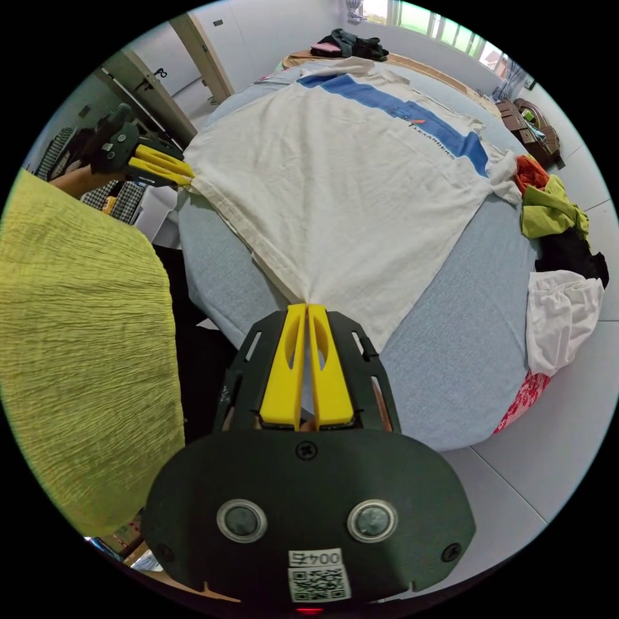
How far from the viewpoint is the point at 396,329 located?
1.150ft

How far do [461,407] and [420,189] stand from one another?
0.575m

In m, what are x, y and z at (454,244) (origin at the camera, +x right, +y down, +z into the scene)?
(0.352, -0.172, 0.337)

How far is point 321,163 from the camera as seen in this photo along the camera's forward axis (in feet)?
1.170

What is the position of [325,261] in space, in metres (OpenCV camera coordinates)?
(0.032, -0.111, 0.360)

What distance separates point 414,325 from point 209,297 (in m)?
0.475

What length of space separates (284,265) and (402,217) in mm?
293

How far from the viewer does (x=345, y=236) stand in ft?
1.169

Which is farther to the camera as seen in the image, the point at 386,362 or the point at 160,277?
the point at 386,362

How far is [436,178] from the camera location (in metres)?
0.333

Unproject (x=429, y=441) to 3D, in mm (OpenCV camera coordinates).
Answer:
(315, 333, 343)

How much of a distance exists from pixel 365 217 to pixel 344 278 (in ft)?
0.493

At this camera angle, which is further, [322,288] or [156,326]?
[322,288]

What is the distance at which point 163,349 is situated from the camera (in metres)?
0.222

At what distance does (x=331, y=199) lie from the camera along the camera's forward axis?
1.173ft

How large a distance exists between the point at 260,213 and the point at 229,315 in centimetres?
24.7

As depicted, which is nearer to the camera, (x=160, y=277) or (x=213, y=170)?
(x=160, y=277)

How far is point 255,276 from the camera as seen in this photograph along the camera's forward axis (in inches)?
14.82

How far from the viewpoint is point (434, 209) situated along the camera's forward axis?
337 mm

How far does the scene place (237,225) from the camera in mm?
375

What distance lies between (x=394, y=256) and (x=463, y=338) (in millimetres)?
261
